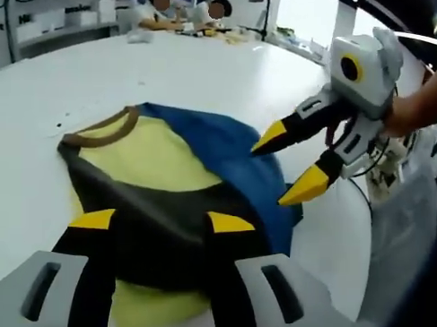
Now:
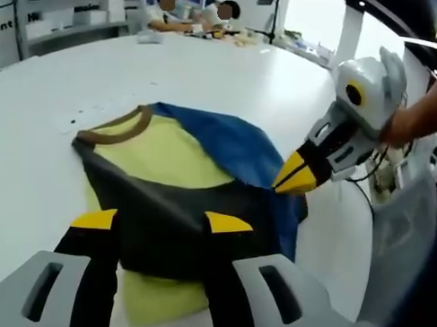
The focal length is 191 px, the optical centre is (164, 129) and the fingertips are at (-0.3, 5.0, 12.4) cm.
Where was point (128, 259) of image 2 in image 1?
[120, 263]
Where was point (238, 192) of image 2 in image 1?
[227, 194]
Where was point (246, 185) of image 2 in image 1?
[236, 187]
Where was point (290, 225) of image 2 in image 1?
[284, 227]
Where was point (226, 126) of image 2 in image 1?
[215, 126]
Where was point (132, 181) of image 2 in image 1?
[117, 185]
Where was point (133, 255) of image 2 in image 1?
[123, 260]
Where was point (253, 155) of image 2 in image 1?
[243, 154]
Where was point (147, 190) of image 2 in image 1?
[133, 194]
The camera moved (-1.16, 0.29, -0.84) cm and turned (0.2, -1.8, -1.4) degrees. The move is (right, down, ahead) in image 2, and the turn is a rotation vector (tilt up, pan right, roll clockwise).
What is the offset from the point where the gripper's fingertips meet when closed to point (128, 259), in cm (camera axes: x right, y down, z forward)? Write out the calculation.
Match in image 1: (120, 263)
Lens distortion: too large to triangulate
Estimated depth ≈ 14.3 cm
Right of the camera ≈ -3.2 cm
Down from the camera ≈ 11.9 cm
Offset = (right, down, depth) − fingertips = (-3.2, 11.9, 14.3) − (-0.3, 5.0, 12.4) = (-2.9, 6.9, 1.9) cm
Would closing now pinch that exact spot? no
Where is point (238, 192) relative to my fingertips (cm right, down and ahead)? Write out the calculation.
Match in image 1: (227, 194)
Lens distortion: too large to triangulate
Estimated depth ≈ 21.4 cm
Right of the camera ≈ 9.2 cm
Down from the camera ≈ 7.8 cm
Offset = (right, down, depth) − fingertips = (9.2, 7.8, 21.4) − (-0.3, 5.0, 12.4) = (9.5, 2.8, 9.0) cm
Would closing now pinch that exact spot? no
